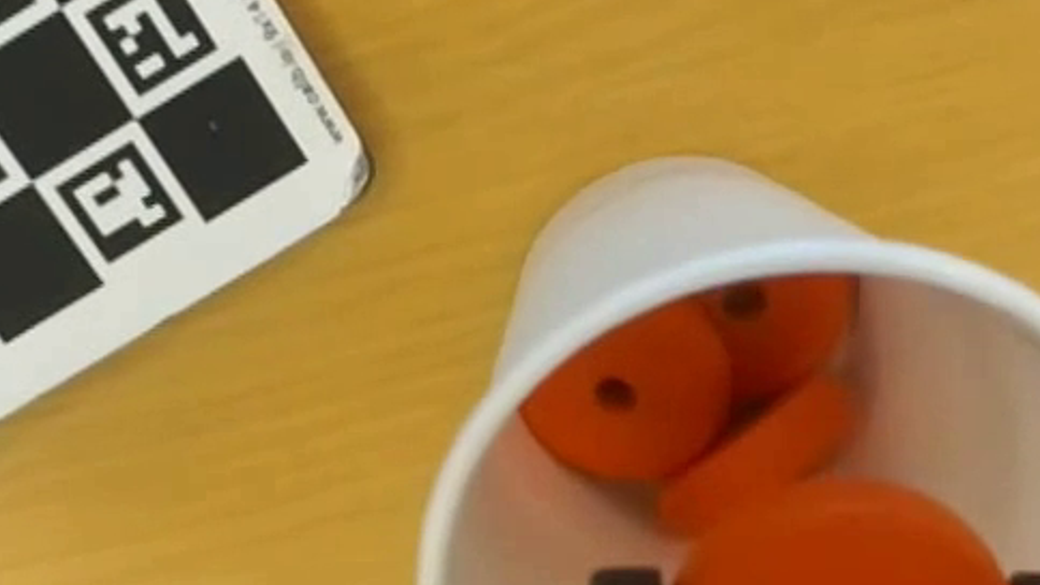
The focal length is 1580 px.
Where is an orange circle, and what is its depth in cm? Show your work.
Location: (783, 317)
Endpoints: (729, 347), (854, 306)
Span in pixels = √((854 - 729)² + (347 - 306)²) = 132 px
True span ≈ 2.2 cm
Distance from the camera = focal length · true span / span in pixels = 1580 · 2.2 / 132 = 26.3 cm
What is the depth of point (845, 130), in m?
0.27
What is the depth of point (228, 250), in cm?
26.3
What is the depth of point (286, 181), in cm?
26.0
